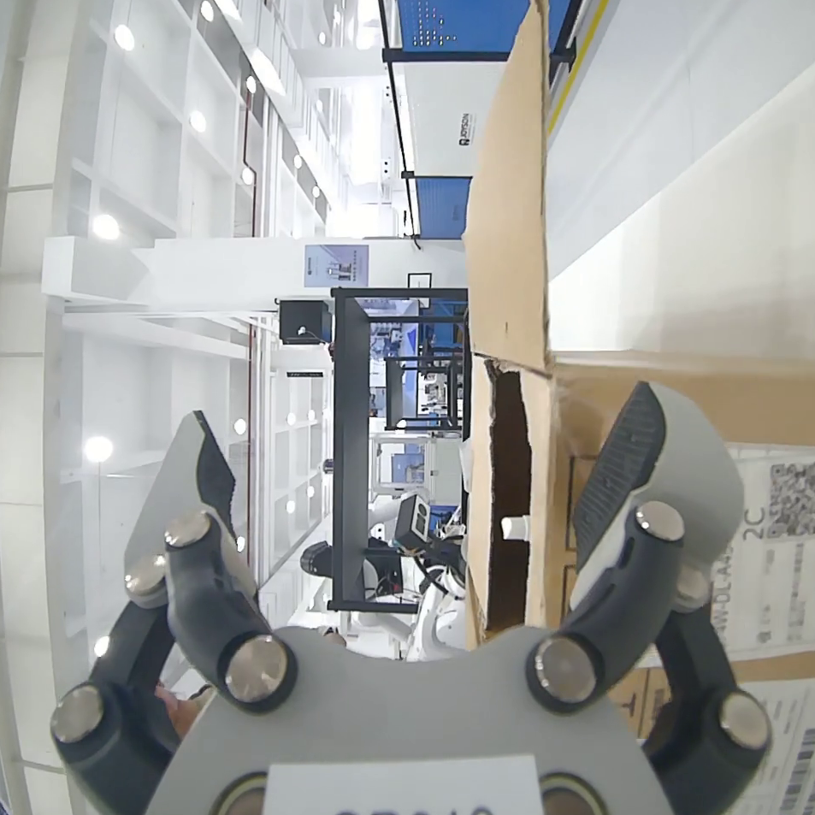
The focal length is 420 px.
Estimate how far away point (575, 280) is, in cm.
61.7
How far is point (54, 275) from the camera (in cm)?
336.7
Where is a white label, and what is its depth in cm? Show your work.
Location: (463, 788)
Endpoints: (267, 788), (539, 788)
Size in the image = 539 - 267 = 272 px
Actual size ≈ 3.8 cm
Distance = focal length * actual size / size in the image = 420 * 3.8 / 272 = 5.9 cm
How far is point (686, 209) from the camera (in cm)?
32.3
